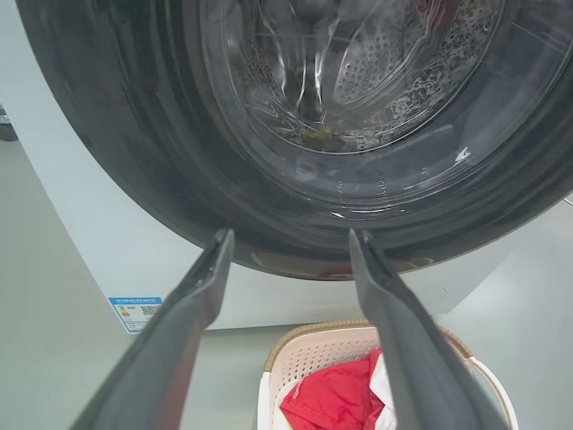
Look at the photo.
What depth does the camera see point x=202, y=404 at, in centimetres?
~42.3 centimetres

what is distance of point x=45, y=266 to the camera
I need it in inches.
~20.9 inches

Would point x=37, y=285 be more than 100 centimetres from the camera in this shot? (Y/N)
N

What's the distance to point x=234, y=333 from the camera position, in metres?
~0.513 metres

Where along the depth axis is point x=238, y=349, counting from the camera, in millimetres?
~492 millimetres

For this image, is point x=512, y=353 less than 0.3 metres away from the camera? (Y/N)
N

